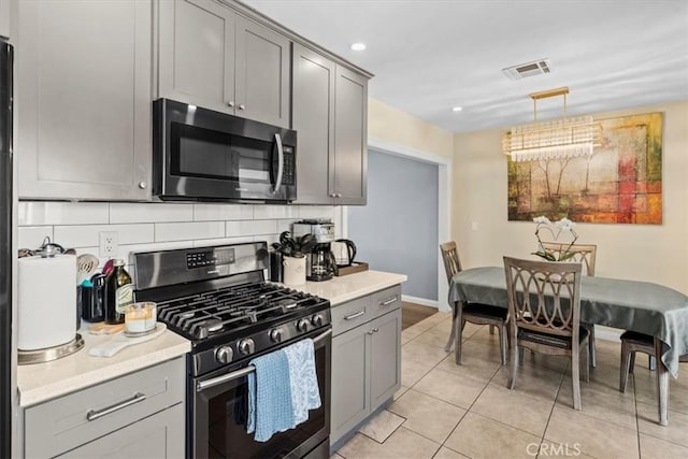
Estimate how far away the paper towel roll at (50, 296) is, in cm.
117.3
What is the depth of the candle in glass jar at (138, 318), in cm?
139.7
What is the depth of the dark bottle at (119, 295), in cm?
155.0
